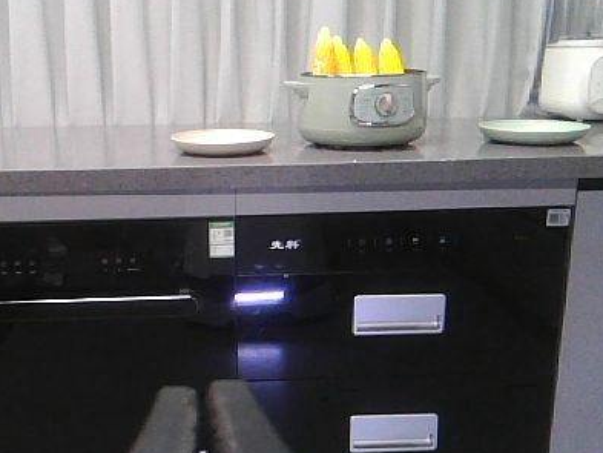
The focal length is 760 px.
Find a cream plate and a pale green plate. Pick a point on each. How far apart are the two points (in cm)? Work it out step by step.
Cream plate: at (221, 140), depth ≈ 148.5 cm
Pale green plate: at (533, 131), depth ≈ 140.4 cm
Difference in the image plane ≈ 56.7 cm
Depth difference = 148.5 - 140.4 = 8.1 cm
Total distance = √(difference in the image plane² + depth difference²) = √(56.7² + 8.1²) = 57.3 cm
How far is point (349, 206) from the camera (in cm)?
131.1
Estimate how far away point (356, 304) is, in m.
1.36
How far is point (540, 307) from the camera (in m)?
1.37
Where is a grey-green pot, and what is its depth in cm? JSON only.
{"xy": [362, 112], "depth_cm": 135.2}
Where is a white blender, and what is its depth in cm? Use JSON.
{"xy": [597, 37], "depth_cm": 175.8}
